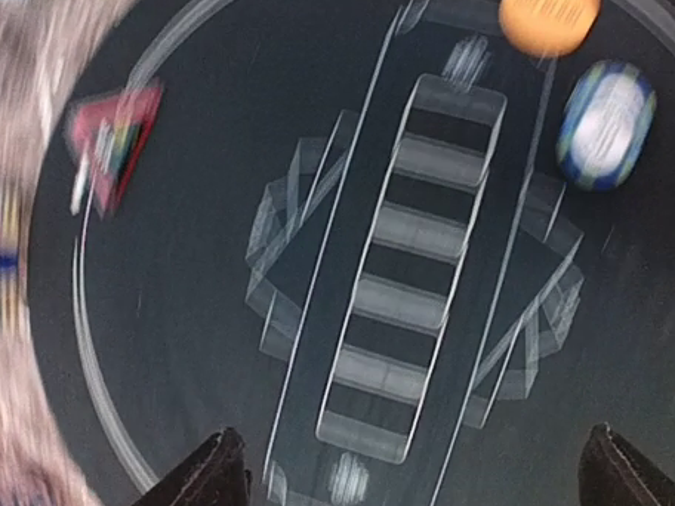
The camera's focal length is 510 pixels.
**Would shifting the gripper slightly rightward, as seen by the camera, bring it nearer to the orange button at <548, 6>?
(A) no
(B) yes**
B

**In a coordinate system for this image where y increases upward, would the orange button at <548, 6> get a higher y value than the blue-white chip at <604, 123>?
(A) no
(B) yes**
B

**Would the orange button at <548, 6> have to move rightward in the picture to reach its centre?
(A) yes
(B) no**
B

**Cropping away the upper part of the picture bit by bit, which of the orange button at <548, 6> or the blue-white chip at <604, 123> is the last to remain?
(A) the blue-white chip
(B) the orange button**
A

